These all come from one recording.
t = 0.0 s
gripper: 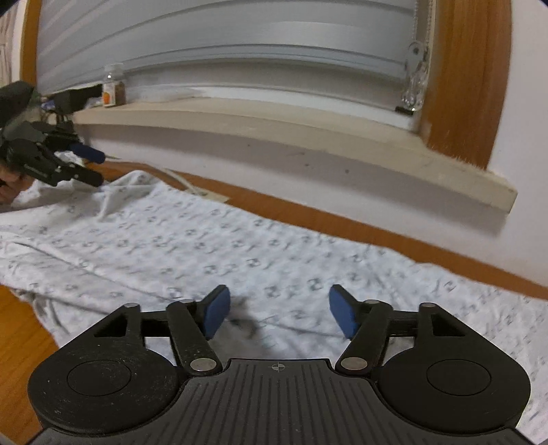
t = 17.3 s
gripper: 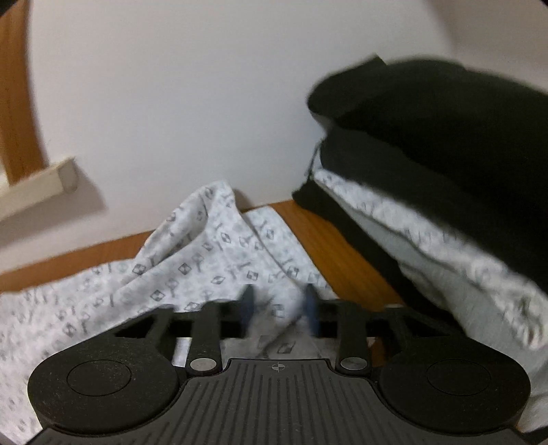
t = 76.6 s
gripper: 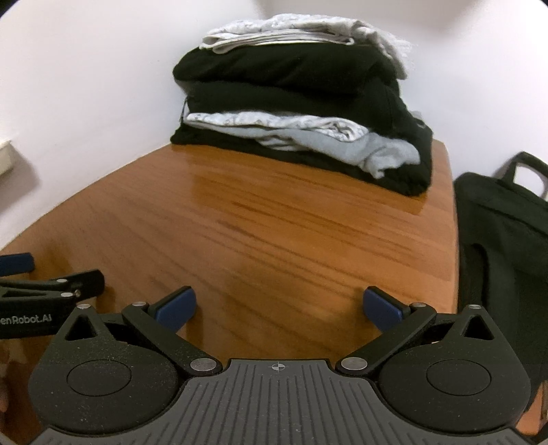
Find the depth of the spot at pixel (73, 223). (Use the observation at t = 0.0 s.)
The camera is 24.2 cm from the spot at pixel (73, 223).
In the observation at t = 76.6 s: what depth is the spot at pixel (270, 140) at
31.7 cm.
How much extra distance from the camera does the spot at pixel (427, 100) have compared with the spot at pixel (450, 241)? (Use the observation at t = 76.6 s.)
It's 21.7 cm farther away.
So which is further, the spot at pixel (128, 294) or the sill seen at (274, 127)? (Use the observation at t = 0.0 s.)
I think the sill seen at (274, 127).
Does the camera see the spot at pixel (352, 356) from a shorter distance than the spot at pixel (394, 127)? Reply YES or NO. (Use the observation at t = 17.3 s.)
YES
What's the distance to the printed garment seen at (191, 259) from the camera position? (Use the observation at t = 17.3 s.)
The camera is 22.3 cm from the printed garment seen at (191, 259).
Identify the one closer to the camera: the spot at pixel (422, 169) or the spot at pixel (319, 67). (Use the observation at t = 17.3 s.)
The spot at pixel (422, 169) is closest.
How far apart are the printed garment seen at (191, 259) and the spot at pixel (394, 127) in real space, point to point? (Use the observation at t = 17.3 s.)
About 21.6 cm apart.
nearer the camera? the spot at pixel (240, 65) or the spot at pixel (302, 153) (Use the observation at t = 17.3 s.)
The spot at pixel (240, 65) is the nearer one.
